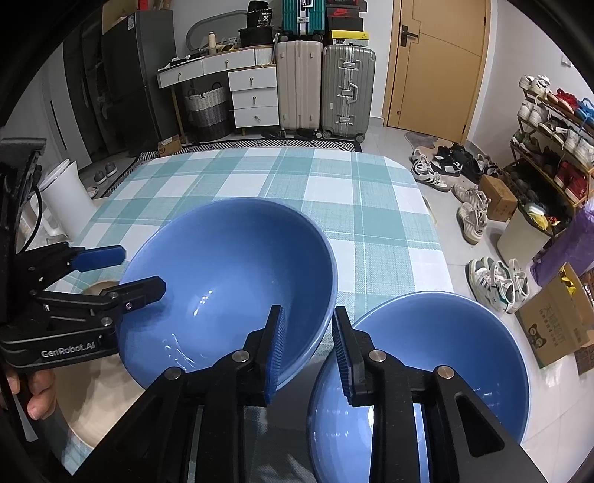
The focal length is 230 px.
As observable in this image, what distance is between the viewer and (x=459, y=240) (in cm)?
97.1

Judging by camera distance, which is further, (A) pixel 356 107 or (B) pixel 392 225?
(A) pixel 356 107

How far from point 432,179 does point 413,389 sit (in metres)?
1.48

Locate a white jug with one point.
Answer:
(63,200)

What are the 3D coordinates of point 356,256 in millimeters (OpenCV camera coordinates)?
(63, 1, 288)

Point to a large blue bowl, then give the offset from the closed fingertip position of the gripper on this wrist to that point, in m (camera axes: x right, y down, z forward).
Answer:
[230,267], offset (-0.077, -0.025, 0.087)

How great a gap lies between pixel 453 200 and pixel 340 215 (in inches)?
48.87

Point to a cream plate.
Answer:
(96,401)

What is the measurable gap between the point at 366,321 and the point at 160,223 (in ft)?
1.28

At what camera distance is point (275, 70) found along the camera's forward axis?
125.2 centimetres

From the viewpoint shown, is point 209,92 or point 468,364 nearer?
point 468,364

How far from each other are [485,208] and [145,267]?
4.896 feet

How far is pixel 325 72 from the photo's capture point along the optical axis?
1.26m

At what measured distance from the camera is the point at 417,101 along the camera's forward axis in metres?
1.74

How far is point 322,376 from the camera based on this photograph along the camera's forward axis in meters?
0.12

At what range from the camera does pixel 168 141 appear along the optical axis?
62.98 inches

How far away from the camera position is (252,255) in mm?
213

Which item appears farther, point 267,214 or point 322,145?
point 322,145

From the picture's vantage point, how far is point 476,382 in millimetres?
140

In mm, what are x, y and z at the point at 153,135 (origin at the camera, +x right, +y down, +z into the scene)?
(-1477, -1155, 1568)
